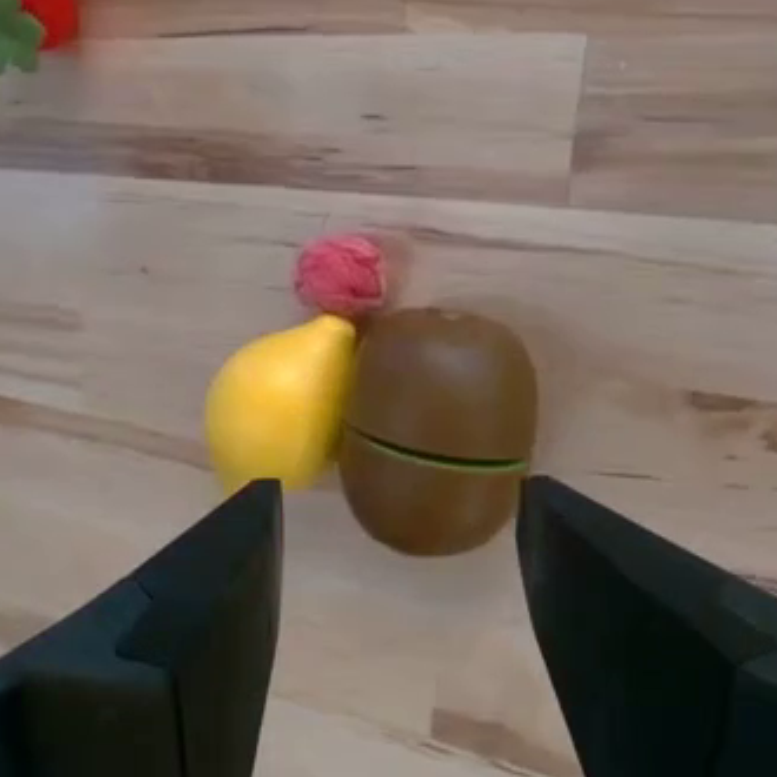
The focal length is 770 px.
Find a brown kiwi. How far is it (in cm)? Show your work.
Position in the image: (439, 432)
Endpoints: (414, 553), (463, 311)
Span in pixels = √((463 − 414)² + (553 − 311)²) = 247 px
Physical span ≈ 6.3 cm
Depth = focal length × physical span ÷ span in pixels = 770 × 6.3 ÷ 247 = 19.6 cm
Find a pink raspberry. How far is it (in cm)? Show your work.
Position in the image: (344, 271)
Endpoints: (295, 276), (387, 276)
Span in pixels = 387 − 295 = 92 px
Physical span ≈ 2.6 cm
Depth = focal length × physical span ÷ span in pixels = 770 × 2.6 ÷ 92 = 21.8 cm
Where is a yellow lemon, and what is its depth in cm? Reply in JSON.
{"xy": [281, 408], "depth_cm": 21.2}
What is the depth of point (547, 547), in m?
0.092
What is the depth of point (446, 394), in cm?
18.6
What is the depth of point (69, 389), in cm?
28.9
